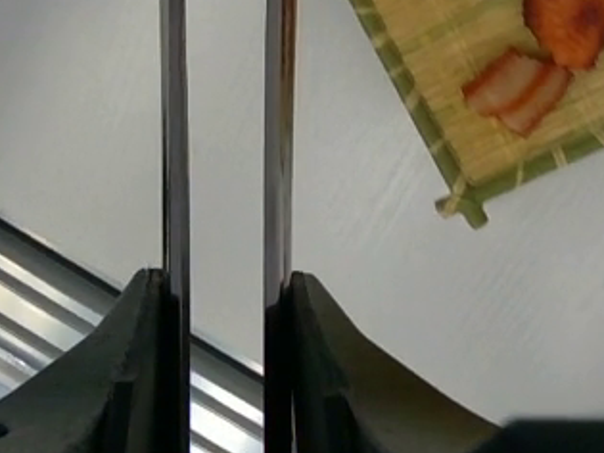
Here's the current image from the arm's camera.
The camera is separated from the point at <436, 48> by 339 mm.
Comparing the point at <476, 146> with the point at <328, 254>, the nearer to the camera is the point at <476, 146>.
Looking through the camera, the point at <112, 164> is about 400 mm away.
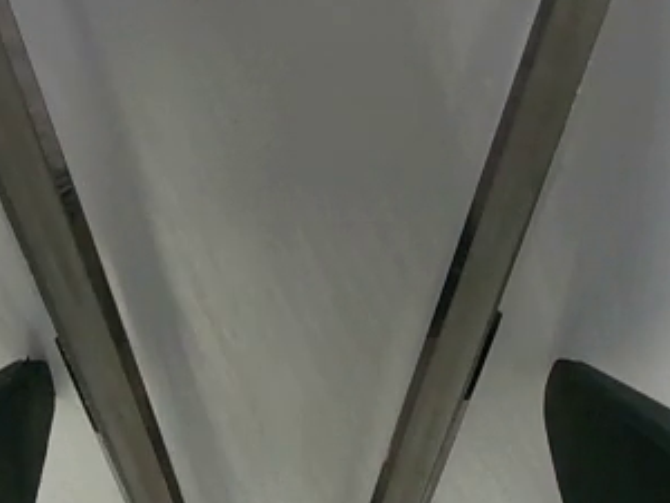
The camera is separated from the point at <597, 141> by 132 mm.
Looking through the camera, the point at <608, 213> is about 138 mm away.
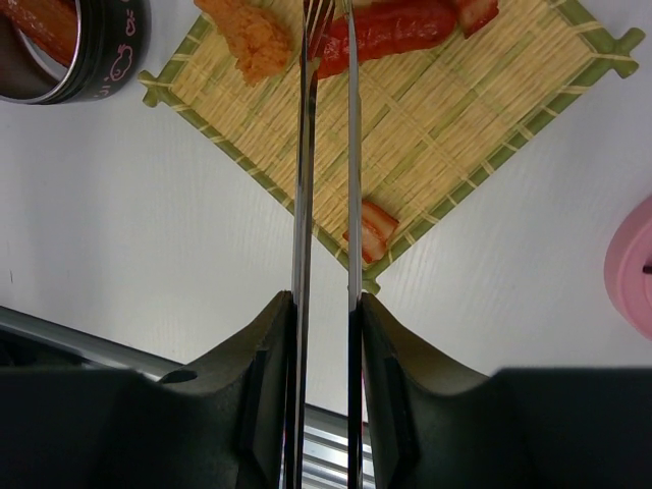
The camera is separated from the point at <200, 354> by 389 mm.
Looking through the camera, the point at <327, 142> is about 282 mm away.
